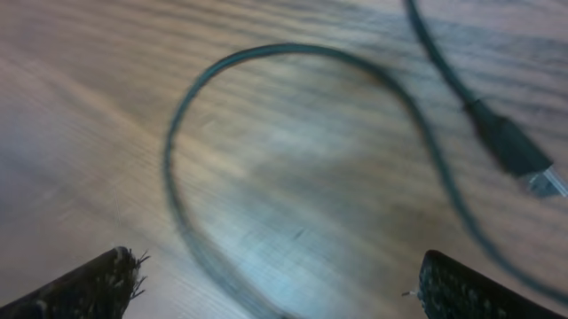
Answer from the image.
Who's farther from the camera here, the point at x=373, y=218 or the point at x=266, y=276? The point at x=266, y=276
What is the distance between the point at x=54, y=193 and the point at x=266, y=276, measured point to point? 6.5 inches
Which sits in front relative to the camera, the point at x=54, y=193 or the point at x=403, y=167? The point at x=403, y=167
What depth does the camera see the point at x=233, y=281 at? 7.1 inches
